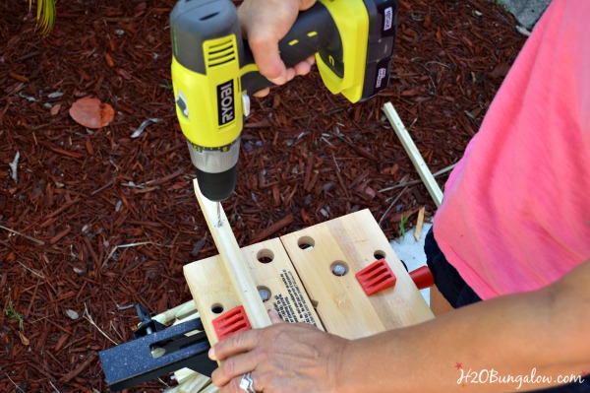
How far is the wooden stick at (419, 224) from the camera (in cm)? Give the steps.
Edge pixels: (423, 206), (416, 241)
Real span ~ 16.3 cm
Apparent span = sqrt((423 - 416)**2 + (241 - 206)**2) = 36 px
Focal length ~ 630 px
Distance from the camera = focal length * real span / apparent span = 630 * 16.3 / 36 = 285.2 cm
